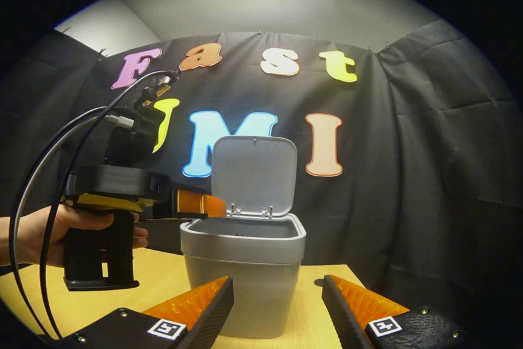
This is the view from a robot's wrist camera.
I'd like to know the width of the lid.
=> 19.7 centimeters.
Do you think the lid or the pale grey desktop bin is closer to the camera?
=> The pale grey desktop bin.
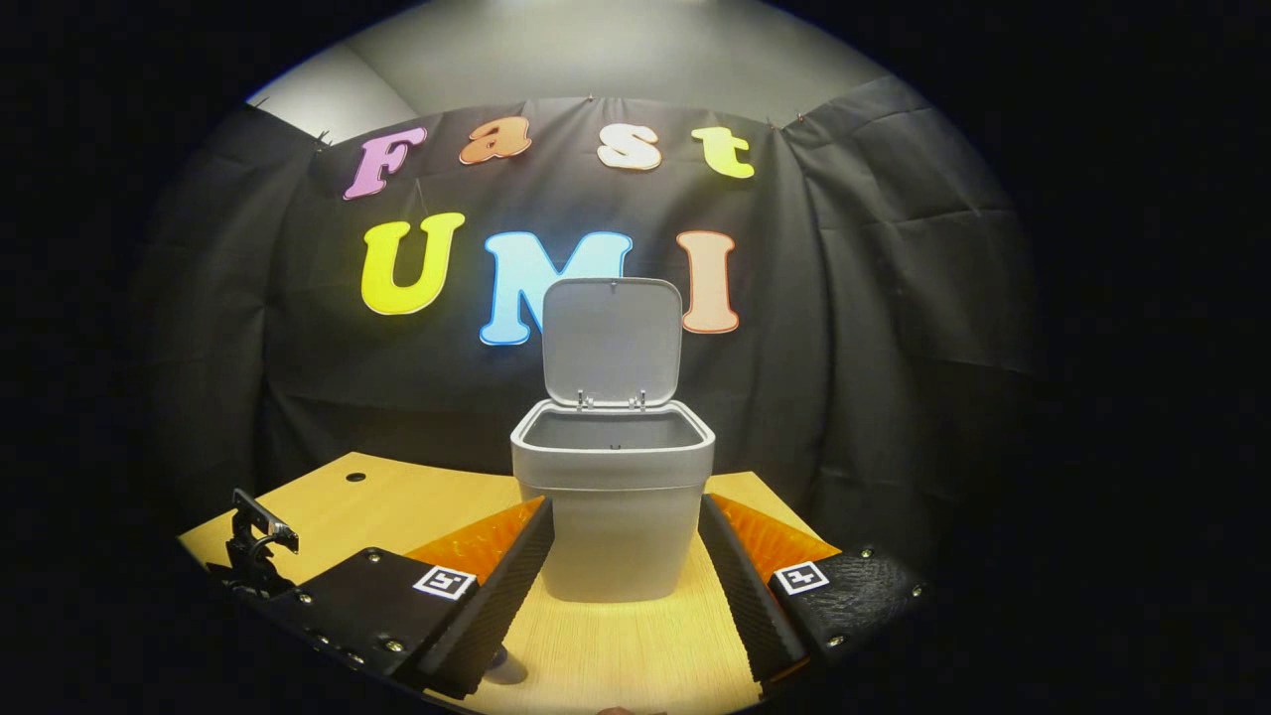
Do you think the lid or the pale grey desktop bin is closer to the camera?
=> The pale grey desktop bin.
